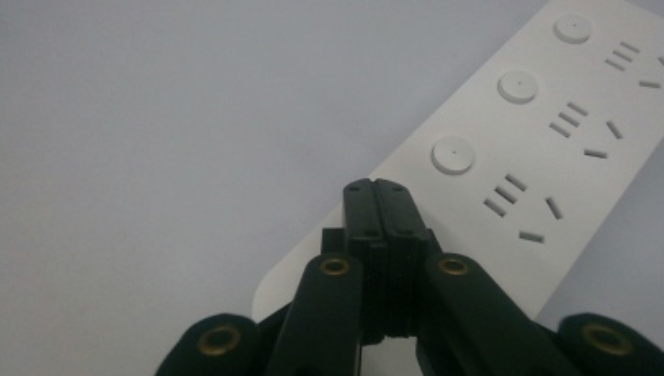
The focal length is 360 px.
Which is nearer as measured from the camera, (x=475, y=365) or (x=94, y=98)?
(x=475, y=365)

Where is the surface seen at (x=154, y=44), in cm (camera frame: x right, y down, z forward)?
(-9.9, -8.0, 19.7)

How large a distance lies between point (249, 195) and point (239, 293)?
0.042 m

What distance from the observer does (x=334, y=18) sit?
20.0 cm

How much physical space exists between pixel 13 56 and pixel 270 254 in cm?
18.8

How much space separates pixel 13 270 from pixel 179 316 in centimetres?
7.3

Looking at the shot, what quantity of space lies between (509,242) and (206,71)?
6.45 inches

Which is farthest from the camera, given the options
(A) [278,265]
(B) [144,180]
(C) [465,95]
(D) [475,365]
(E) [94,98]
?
(E) [94,98]

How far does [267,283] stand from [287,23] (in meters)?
0.152

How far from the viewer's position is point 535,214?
0.376 feet

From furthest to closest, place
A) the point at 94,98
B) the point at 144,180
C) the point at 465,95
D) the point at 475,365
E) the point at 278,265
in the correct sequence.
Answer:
the point at 94,98 → the point at 144,180 → the point at 465,95 → the point at 278,265 → the point at 475,365

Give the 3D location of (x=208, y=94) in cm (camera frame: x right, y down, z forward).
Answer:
(-6.3, -4.8, 18.1)

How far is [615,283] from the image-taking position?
0.135 meters

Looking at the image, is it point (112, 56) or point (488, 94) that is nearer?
point (488, 94)

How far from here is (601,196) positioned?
11.7cm

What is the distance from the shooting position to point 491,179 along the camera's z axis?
121mm

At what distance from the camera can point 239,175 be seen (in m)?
0.160

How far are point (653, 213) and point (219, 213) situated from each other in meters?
0.182

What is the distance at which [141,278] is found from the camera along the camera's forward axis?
14.2cm

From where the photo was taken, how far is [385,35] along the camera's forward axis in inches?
7.63

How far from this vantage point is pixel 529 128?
0.129 m

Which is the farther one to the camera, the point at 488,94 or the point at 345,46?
the point at 345,46

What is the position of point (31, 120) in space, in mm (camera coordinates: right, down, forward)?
(-150, -34, 177)
